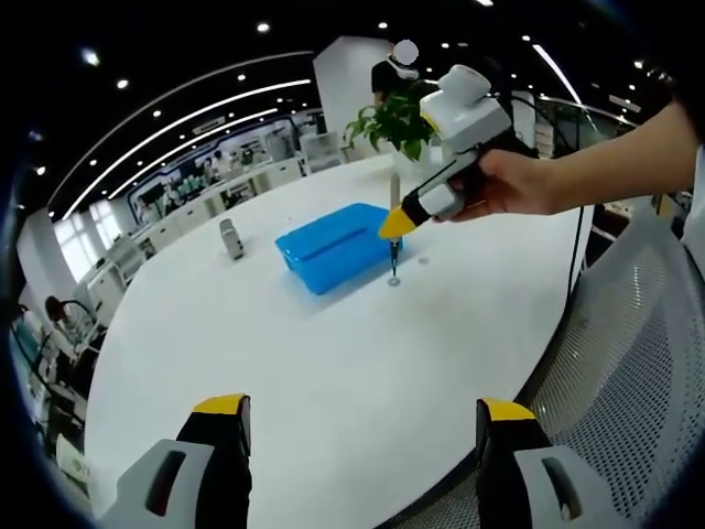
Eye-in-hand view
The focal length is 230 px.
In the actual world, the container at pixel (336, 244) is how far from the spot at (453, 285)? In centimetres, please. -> 21.0 centimetres
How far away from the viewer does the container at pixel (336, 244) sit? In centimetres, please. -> 38.9 centimetres
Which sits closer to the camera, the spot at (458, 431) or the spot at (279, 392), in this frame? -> the spot at (458, 431)
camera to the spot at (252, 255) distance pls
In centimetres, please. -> 44.1 centimetres
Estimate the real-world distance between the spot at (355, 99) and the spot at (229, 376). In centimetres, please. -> 340.7 centimetres
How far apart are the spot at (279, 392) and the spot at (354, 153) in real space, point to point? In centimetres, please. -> 311.9 centimetres
